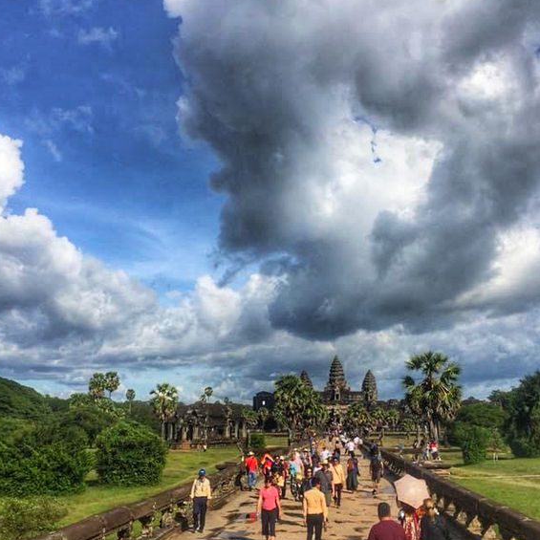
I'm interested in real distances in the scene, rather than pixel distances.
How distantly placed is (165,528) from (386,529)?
8696 millimetres

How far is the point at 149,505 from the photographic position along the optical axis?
46.3ft

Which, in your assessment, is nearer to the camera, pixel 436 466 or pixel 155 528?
pixel 155 528

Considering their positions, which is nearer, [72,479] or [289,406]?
[72,479]

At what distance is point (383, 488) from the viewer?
25.6 m

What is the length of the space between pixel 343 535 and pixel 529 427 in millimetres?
54922

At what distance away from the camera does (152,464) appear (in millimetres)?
40866

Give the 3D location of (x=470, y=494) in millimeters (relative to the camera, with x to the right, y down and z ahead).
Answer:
(4922, 5517, 14607)

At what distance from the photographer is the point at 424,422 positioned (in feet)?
185

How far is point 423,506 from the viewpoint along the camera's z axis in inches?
337

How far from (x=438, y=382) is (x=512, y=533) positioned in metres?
42.1

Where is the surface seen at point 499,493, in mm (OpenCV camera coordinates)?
(10854, 10599, 28156)

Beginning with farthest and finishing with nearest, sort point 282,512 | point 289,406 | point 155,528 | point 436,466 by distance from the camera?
point 289,406, point 436,466, point 282,512, point 155,528

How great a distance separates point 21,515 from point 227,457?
4861 centimetres

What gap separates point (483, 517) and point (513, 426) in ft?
186

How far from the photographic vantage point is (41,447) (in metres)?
38.0

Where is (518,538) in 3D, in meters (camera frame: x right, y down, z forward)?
(4.41, 4.77, 10.53)

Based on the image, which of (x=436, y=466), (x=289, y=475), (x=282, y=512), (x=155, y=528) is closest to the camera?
(x=155, y=528)

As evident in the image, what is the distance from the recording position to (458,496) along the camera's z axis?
15535mm

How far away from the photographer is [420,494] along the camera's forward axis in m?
10.5

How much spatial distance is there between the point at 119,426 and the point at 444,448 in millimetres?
48802

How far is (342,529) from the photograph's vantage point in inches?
602

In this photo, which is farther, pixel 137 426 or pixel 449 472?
pixel 137 426
